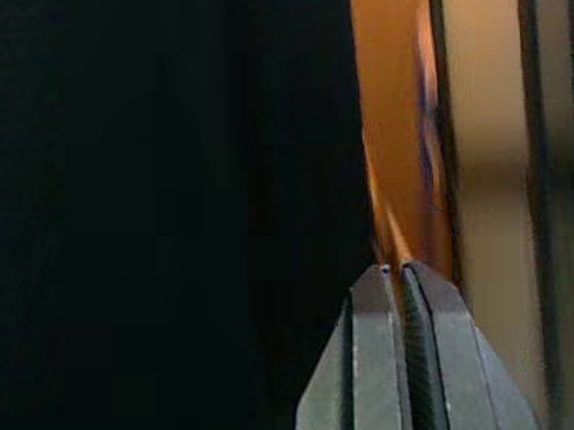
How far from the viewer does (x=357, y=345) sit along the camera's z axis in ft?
0.24

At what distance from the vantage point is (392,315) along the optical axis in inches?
3.06

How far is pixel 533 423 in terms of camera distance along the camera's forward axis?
0.223 ft

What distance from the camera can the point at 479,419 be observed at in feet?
0.22

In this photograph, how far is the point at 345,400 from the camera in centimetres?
7.7

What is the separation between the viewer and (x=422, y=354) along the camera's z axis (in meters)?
0.07

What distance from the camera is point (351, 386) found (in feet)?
0.25

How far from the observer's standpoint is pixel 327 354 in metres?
0.08
